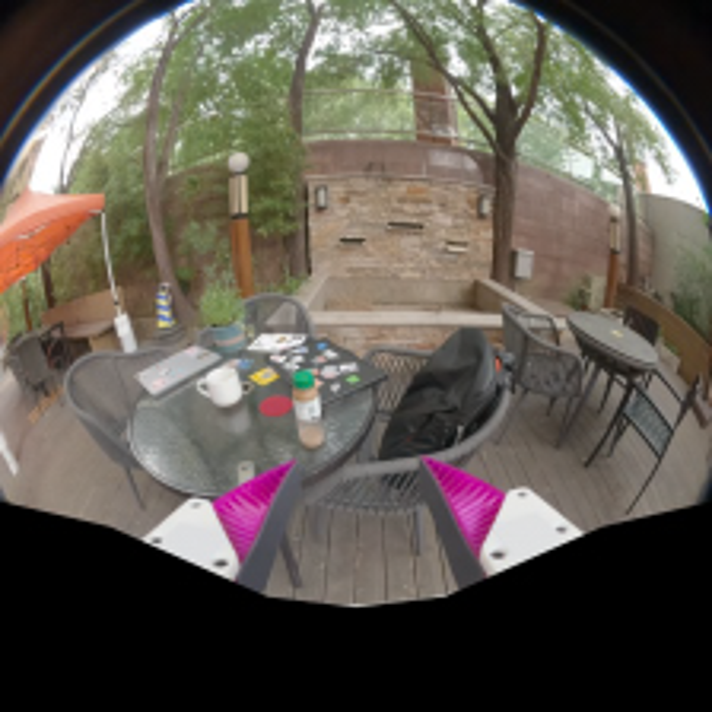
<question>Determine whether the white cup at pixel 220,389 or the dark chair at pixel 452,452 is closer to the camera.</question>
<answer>the dark chair</answer>
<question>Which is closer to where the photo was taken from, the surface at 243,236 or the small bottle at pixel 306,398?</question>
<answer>the small bottle at pixel 306,398</answer>
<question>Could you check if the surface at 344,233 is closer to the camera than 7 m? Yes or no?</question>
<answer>yes</answer>
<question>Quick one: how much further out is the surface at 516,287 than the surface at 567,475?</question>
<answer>2.70 m</answer>
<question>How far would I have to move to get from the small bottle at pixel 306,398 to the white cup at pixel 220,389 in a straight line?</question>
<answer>0.29 m</answer>
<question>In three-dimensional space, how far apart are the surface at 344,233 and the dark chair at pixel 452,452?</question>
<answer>3.46 m</answer>
